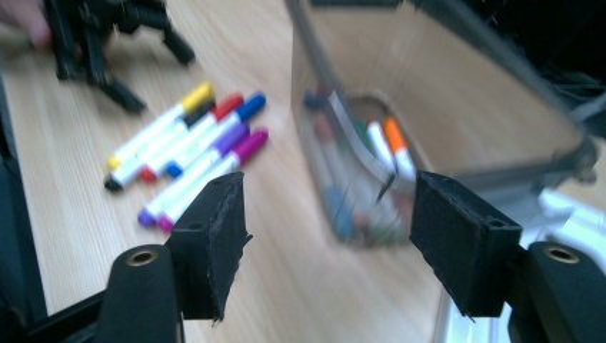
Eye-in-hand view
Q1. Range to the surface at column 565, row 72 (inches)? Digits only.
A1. 69.1

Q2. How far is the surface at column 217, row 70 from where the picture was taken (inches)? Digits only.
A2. 14.9

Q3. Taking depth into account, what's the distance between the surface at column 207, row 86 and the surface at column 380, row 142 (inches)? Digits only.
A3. 7.7

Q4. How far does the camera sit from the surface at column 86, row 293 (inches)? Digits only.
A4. 8.6

